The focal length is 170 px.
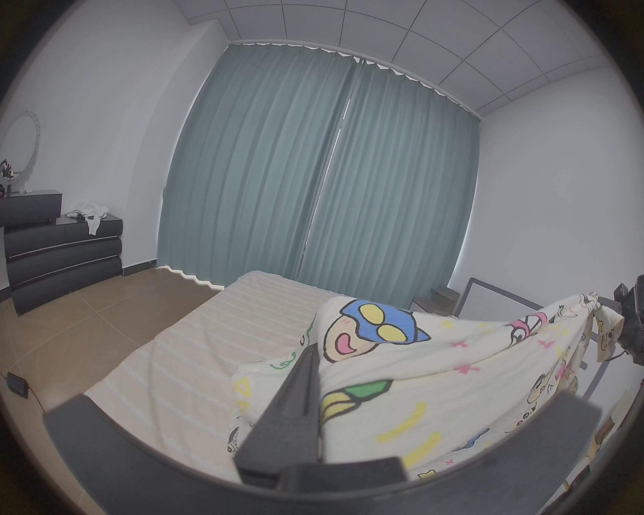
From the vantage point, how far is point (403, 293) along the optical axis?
1.704m

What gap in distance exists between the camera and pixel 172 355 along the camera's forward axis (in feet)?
1.251

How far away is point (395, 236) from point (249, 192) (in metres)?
1.453

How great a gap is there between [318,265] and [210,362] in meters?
1.260

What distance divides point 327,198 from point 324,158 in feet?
1.215

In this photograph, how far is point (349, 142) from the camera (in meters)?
1.426

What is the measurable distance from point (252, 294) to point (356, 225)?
1.074 m

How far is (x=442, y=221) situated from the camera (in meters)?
1.589

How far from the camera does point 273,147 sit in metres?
1.413

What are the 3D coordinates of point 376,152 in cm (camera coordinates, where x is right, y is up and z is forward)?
(52.1, 99.3, 145.0)

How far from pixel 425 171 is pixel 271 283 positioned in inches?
69.97

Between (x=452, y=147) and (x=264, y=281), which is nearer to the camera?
(x=264, y=281)

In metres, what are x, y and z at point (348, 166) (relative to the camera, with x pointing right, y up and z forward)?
(0.249, 0.831, 1.469)

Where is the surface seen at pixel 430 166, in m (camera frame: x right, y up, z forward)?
(1.119, 0.936, 1.476)

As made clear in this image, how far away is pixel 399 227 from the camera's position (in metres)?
1.582

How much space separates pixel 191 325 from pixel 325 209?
4.337 feet

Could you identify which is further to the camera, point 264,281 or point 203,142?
point 203,142

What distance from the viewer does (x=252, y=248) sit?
1583mm

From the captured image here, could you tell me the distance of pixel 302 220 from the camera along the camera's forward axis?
5.051ft

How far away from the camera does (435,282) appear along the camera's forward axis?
1.719m

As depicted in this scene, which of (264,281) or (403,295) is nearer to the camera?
(264,281)
